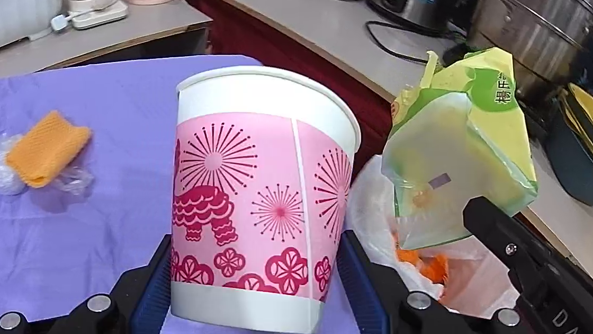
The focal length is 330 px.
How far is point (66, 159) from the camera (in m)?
0.308
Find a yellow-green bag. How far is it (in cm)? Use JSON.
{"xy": [457, 144], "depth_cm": 14.3}
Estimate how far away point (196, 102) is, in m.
0.112
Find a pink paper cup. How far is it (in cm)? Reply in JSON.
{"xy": [269, 142], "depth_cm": 10.1}
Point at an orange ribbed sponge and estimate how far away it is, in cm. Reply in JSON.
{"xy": [54, 142], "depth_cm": 31.8}
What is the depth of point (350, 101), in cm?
62.1
